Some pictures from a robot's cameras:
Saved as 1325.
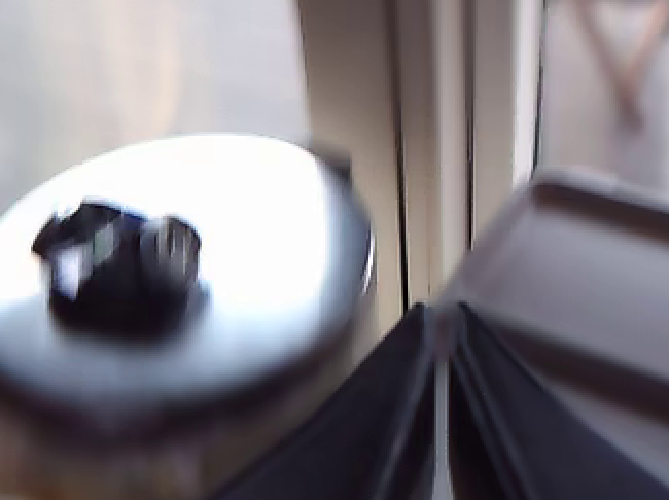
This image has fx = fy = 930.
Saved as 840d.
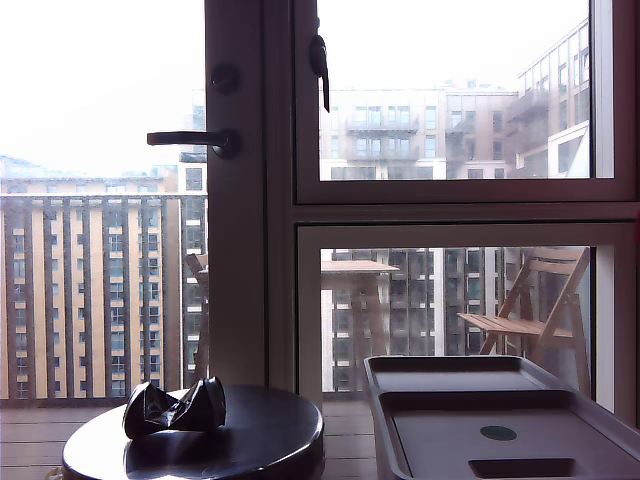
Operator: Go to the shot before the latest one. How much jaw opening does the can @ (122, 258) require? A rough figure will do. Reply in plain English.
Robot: The can @ (122, 258): about 12 cm.
